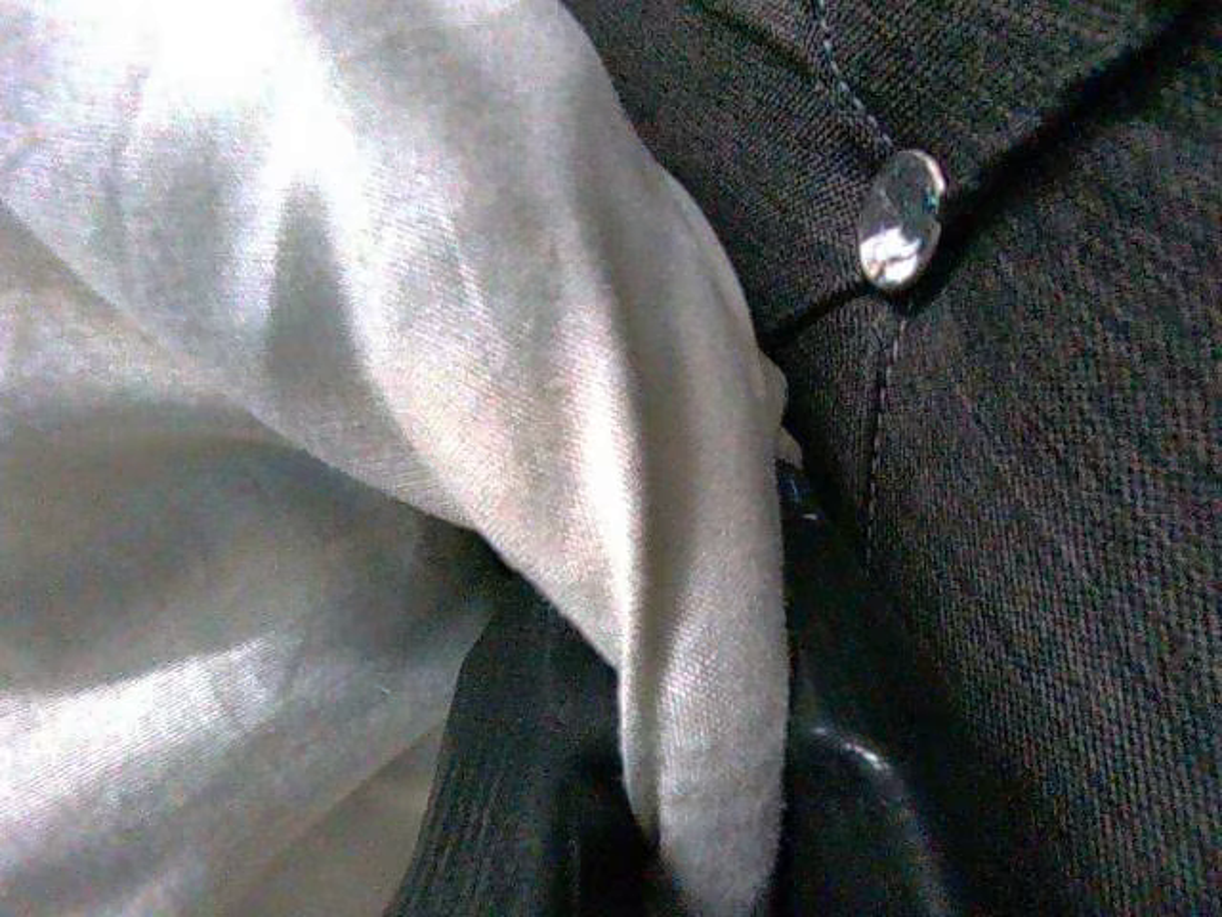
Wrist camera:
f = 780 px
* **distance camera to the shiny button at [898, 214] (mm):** 75
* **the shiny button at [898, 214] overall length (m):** 0.014
